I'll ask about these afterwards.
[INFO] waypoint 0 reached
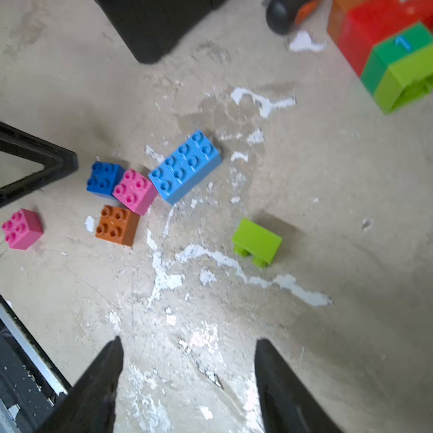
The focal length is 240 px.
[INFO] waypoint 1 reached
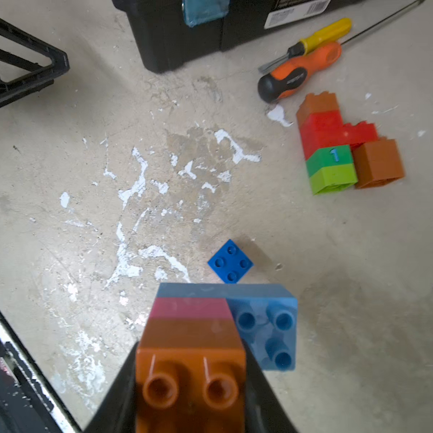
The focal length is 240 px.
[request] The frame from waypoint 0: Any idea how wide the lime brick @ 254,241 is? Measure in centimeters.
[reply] about 2.2 cm
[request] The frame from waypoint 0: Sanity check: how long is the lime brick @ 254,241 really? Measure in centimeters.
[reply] about 3.1 cm
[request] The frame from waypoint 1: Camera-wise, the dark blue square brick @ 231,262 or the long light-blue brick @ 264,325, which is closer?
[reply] the long light-blue brick
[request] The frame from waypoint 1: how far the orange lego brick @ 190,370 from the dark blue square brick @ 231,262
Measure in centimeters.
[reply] about 16.5 cm
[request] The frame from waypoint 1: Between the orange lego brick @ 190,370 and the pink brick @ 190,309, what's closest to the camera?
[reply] the orange lego brick
